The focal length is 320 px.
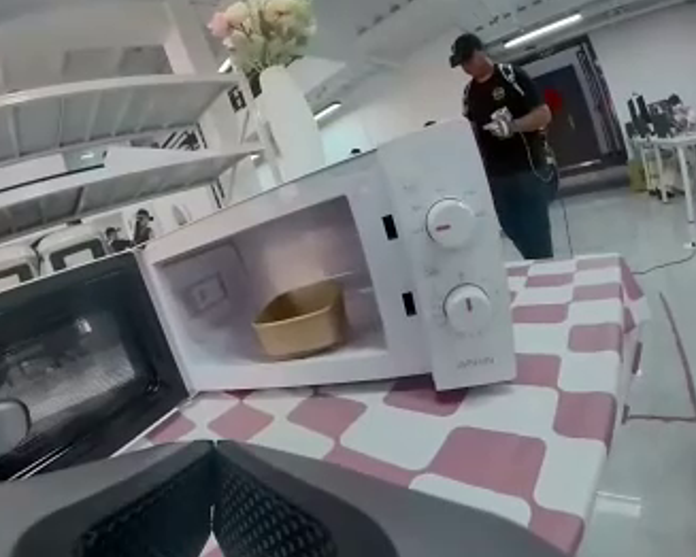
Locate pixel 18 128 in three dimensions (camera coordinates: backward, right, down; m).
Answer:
(-0.843, -1.367, -0.726)

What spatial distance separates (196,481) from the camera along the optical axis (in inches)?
3.26

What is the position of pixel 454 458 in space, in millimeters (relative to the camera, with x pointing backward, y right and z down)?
(-253, 94, 140)

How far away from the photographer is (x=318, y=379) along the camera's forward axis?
1.259 ft

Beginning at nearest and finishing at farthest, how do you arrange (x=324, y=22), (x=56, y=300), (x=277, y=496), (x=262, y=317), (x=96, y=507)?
(x=96, y=507)
(x=277, y=496)
(x=56, y=300)
(x=262, y=317)
(x=324, y=22)

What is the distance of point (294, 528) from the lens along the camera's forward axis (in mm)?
65

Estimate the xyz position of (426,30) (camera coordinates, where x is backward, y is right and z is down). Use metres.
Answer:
(-3.710, 1.198, -3.026)

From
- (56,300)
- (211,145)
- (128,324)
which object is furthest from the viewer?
(211,145)

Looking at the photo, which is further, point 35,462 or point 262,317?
point 262,317

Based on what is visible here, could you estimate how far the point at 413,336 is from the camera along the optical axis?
346 mm

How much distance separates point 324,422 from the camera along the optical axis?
33.4 cm

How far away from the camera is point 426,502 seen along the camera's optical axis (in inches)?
2.91

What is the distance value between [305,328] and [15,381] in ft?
1.10

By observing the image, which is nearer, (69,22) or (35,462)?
(35,462)

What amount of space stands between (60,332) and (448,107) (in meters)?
4.69

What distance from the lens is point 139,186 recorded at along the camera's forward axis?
1.30 meters

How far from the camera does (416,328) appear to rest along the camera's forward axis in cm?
34.3

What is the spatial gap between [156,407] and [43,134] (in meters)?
1.62

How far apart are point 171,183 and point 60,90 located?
75.5 centimetres

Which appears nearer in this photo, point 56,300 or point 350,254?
point 56,300

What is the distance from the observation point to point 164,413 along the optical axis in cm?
36.2

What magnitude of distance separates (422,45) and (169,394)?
4.96m

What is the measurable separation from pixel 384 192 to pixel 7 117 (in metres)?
1.55
